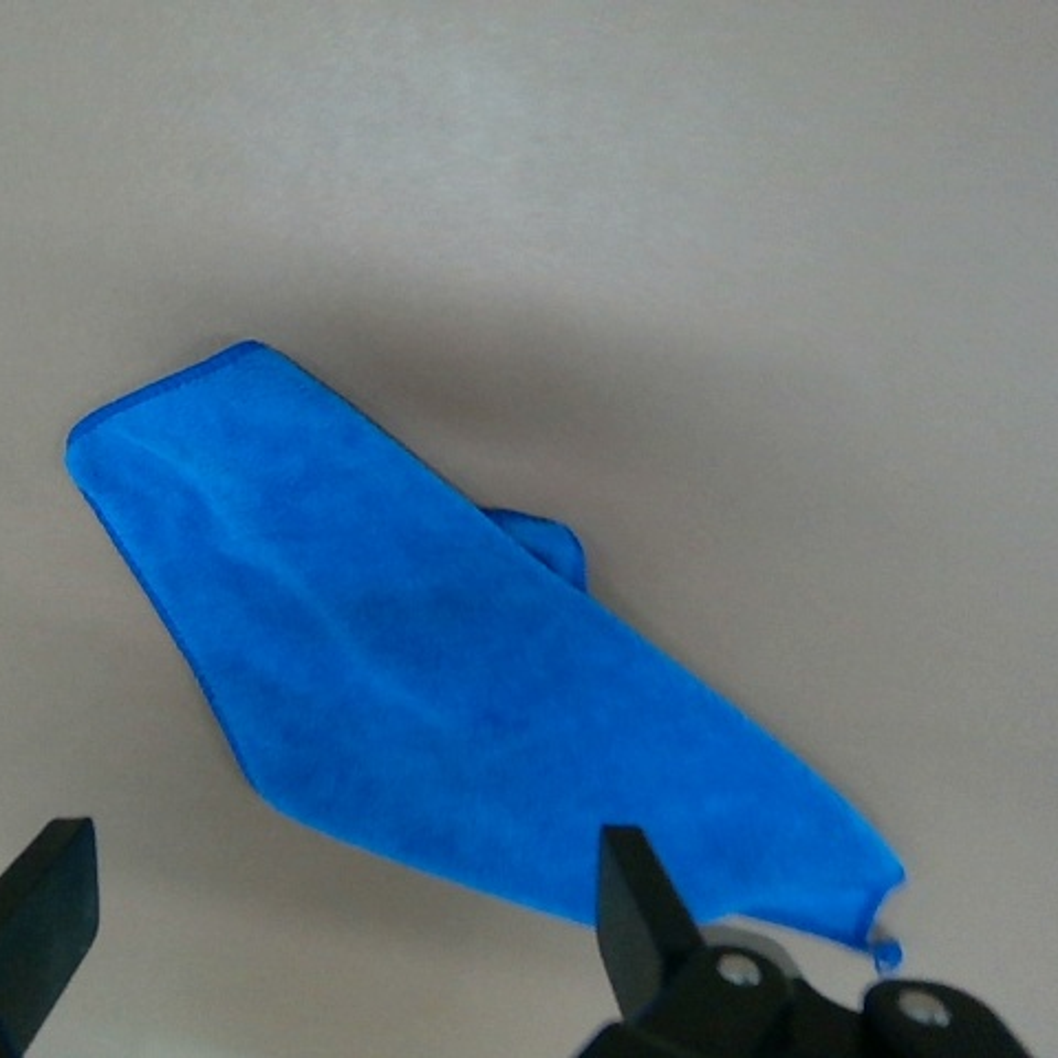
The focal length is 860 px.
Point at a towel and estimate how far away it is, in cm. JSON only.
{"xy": [450, 673], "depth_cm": 33.3}
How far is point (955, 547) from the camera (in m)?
0.310
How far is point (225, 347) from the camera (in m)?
0.303
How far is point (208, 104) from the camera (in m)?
0.277
